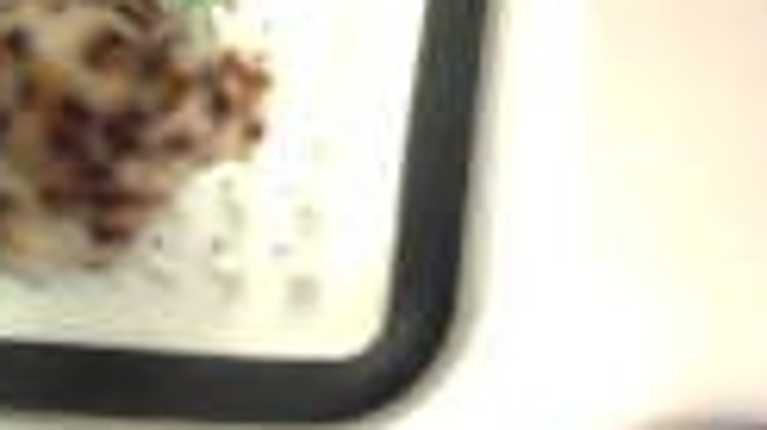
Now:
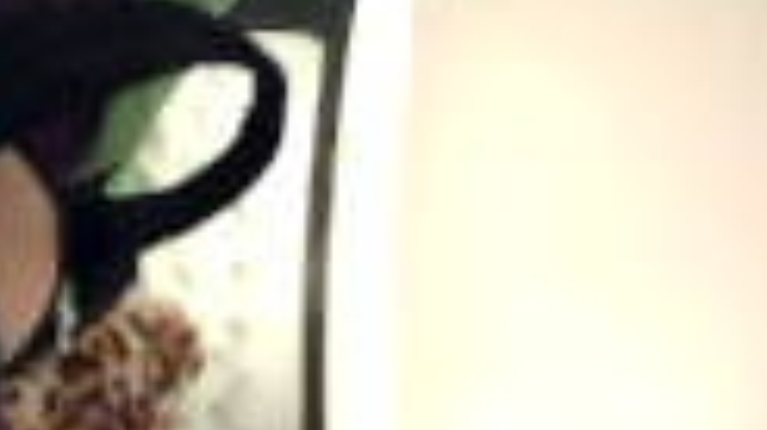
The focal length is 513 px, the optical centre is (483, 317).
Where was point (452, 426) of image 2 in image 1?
[567, 308]
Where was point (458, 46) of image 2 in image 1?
out of view
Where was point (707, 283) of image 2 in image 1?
out of view
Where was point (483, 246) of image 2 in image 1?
[606, 132]
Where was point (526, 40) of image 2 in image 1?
out of view
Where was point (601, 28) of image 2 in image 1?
out of view
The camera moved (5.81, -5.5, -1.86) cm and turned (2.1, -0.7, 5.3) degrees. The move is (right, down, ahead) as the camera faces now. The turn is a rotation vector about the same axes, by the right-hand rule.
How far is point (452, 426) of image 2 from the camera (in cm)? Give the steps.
In image 1: (567, 308)
Lens distortion: small
Corrected for the turn = (567, 308) rotated by (-2.1, 0.7, -5.3) degrees = (573, 319)
Parallax in x = 573 - 452 = 121 px
Pixels from centre = 573 - 483 = 90 px
Depth = (focal length * move right - pixels from centre * move ahead) / parallax = (513 * 5.81 - 90 * (-1.86)) / 121 = (2980.53 - (-167.4)) / 121 = 3147.93 / 121 = 26.0 cm
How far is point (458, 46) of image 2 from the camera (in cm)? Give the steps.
In image 1: out of view, so can't triangulate
Estimated depth: about 28.4 cm
